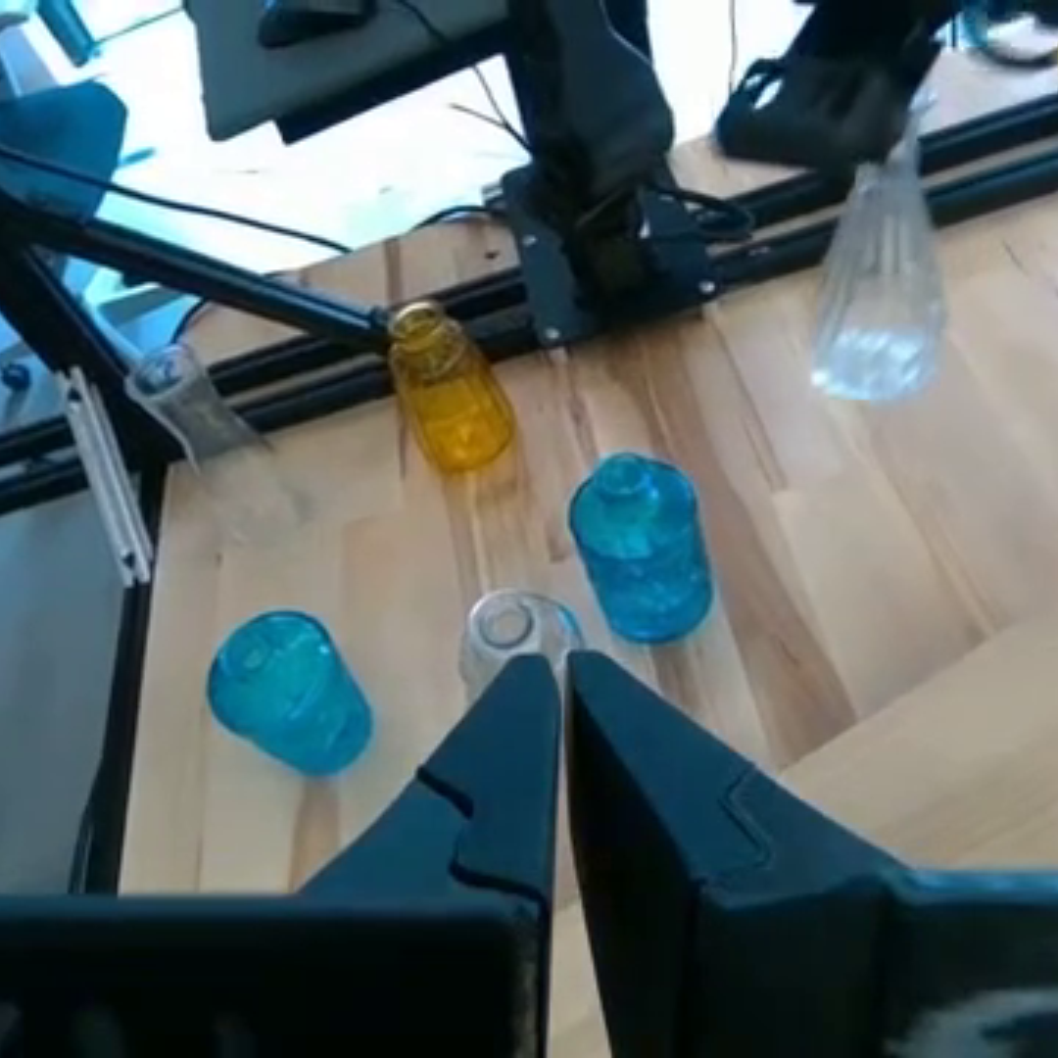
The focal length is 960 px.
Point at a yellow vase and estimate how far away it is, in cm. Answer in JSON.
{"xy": [456, 407], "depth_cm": 59.5}
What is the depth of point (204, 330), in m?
0.803
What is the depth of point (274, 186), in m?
2.365
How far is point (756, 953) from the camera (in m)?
0.050
